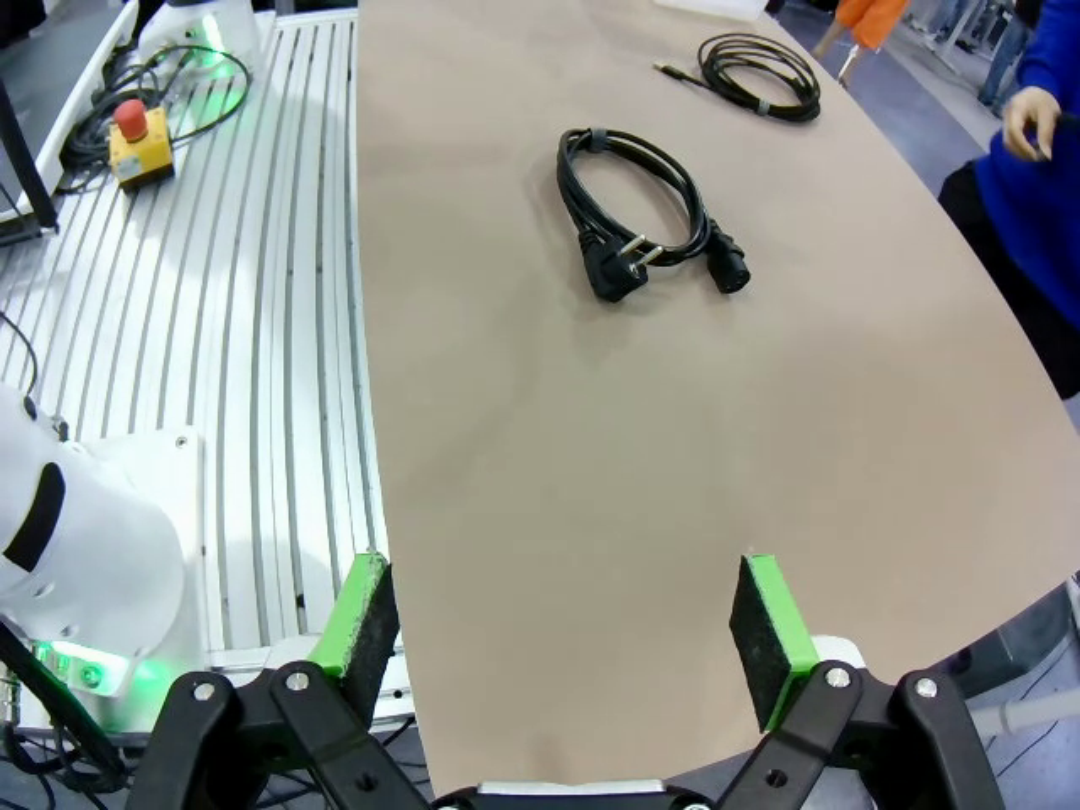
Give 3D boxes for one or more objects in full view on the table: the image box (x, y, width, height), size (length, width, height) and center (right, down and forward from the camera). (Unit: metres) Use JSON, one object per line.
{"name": "black power cord", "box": [557, 128, 192, 174], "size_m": [0.175, 0.114, 0.035], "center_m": [0.072, -0.150, 0.426]}

